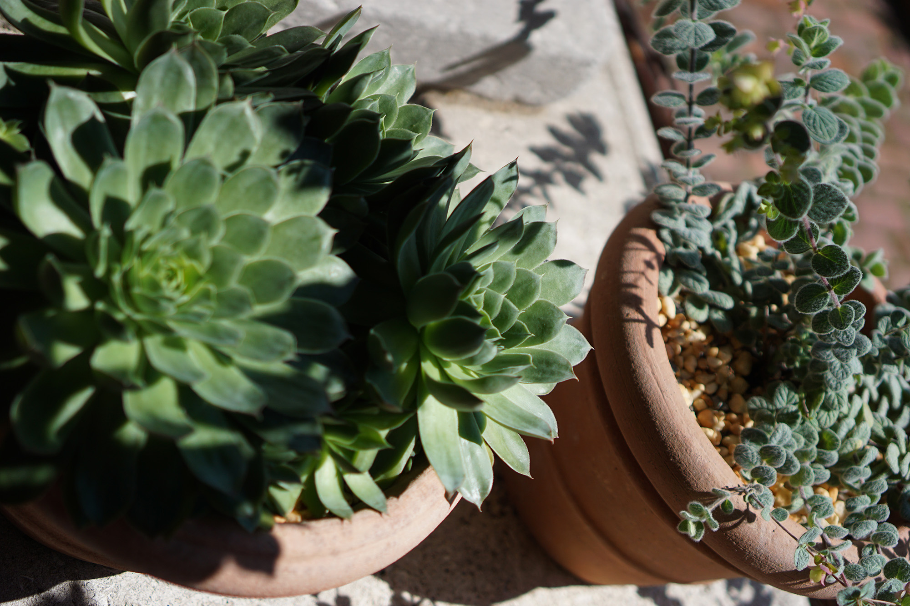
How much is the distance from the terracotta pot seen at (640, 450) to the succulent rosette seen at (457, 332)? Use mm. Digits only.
129
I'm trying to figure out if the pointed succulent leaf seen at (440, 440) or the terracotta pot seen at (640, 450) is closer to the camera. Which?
pointed succulent leaf
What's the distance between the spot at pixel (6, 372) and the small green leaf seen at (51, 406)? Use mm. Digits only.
21
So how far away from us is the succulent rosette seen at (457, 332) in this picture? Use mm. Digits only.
290
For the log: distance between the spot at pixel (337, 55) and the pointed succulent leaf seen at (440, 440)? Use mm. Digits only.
145
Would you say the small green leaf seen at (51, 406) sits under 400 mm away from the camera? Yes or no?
Yes
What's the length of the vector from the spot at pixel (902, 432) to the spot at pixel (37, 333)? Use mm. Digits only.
368
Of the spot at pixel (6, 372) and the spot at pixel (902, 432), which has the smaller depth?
spot at pixel (6, 372)
